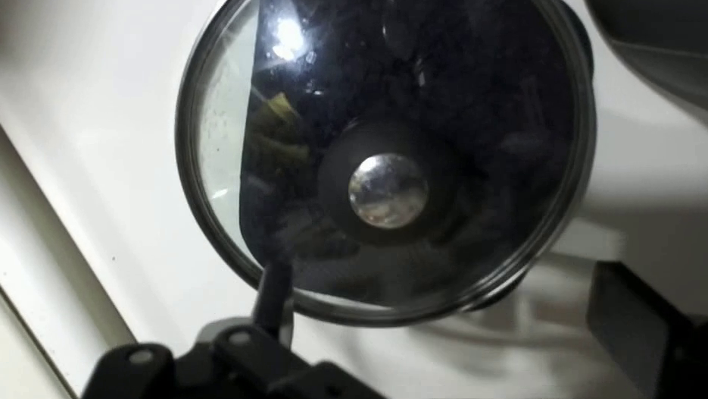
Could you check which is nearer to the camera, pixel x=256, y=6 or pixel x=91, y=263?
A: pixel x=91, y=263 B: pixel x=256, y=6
B
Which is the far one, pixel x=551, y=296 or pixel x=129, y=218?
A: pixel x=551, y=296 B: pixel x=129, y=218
A
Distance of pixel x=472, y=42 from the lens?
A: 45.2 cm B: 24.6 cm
B
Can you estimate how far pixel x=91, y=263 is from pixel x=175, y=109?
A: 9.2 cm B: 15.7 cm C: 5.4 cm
A
